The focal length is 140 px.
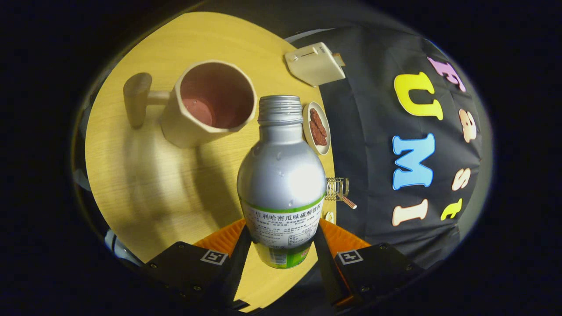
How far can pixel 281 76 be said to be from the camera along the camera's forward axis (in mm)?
411

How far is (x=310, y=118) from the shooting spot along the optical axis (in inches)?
18.79

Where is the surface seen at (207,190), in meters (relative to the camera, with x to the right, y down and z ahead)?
(-0.128, 0.050, 0.210)

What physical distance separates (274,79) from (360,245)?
0.488m

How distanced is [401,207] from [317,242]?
0.822m

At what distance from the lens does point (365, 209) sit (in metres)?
0.713

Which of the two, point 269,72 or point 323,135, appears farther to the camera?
point 323,135

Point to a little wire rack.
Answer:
(337, 188)

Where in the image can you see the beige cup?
(208, 103)

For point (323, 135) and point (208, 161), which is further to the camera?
point (323, 135)

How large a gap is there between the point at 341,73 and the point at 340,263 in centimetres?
64.1

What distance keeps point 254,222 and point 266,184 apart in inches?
1.57

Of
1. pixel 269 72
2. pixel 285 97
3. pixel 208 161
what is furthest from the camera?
pixel 269 72

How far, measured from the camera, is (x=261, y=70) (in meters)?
0.338

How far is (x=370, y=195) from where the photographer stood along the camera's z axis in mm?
691

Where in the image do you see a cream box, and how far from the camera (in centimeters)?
[314, 63], 38.0 centimeters

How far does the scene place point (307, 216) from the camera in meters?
0.090

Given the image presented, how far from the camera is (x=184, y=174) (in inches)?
7.24

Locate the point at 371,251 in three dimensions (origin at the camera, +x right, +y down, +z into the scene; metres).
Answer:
(0.059, 0.068, 0.066)

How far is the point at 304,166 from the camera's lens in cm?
8.4
